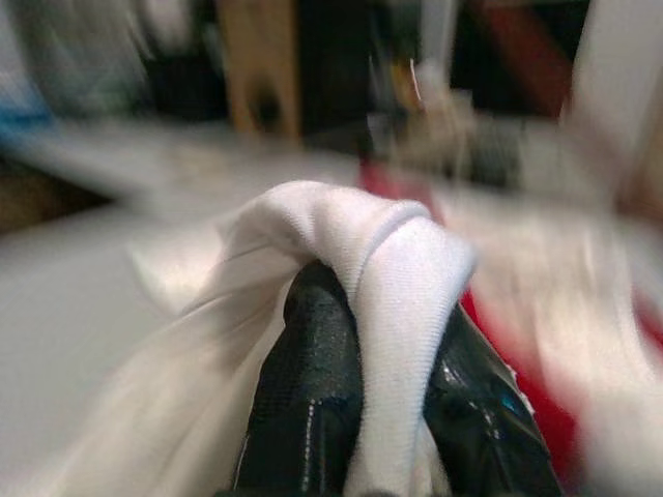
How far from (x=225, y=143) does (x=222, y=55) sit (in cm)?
18.6

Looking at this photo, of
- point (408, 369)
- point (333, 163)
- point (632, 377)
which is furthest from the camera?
point (333, 163)

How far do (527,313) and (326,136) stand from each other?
0.680 meters

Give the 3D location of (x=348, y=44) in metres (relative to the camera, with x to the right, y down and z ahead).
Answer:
(0.027, -0.424, 0.869)

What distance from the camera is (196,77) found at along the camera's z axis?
944 mm

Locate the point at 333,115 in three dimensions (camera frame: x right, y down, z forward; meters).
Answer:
(-0.005, -0.284, 0.892)

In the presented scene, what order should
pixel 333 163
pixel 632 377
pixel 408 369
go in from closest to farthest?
1. pixel 408 369
2. pixel 632 377
3. pixel 333 163

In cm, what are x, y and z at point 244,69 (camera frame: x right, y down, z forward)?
(-18.8, -37.5, 87.9)

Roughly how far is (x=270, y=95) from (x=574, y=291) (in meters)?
0.719

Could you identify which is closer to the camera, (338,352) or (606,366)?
(338,352)

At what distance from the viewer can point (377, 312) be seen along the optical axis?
2.40 inches

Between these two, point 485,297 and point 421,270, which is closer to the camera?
point 421,270

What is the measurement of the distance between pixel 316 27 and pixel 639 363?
0.773 meters

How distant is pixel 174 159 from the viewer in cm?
84.2

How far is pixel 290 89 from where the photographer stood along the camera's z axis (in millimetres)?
828

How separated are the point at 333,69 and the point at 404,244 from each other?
34.34 inches

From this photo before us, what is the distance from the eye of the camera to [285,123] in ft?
2.831

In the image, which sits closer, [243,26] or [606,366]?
[606,366]

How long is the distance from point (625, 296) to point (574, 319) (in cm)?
6.0

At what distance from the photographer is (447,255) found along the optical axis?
67 millimetres

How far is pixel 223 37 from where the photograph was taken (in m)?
0.880

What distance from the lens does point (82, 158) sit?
87.5cm

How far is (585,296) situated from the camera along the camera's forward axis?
1.016 ft
